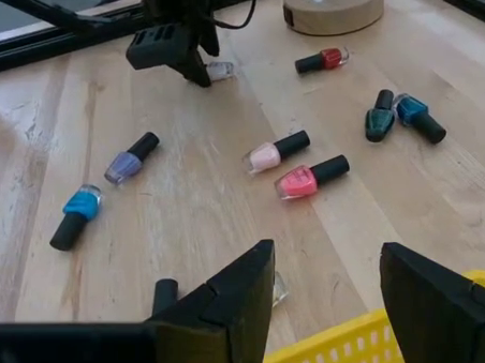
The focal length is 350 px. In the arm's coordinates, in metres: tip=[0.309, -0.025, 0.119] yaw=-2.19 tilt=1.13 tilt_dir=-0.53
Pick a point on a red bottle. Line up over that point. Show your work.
Red bottle: at (321, 59)
Spot straight below the gripper: (341, 332)
Gap right in the image ≈ 0.005 m (as if seen from straight overhead; perspective puts the point's pixel left of the landing spot)
Gap up in the image ≈ 0.324 m
Image right, in the arm's axes = (cos(yaw), sin(yaw)) = (cos(-2.19), sin(-2.19)) = (-0.580, -0.814)
Image up, in the arm's axes = (-sin(yaw), cos(yaw)) = (0.814, -0.580)
Move = gap right × image right + gap up × image up = 0.005 × (-0.580, -0.814) + 0.324 × (0.814, -0.580) = (0.261, -0.192) m
New position = tip + move = (0.309, -0.025) + (0.261, -0.192) = (0.570, -0.217) m
Length of the move = √(0.261² + (-0.192)²) = 0.324 m
Lined up before moving (within 0.02 m)? 0.324 ≥ 0.02, so no
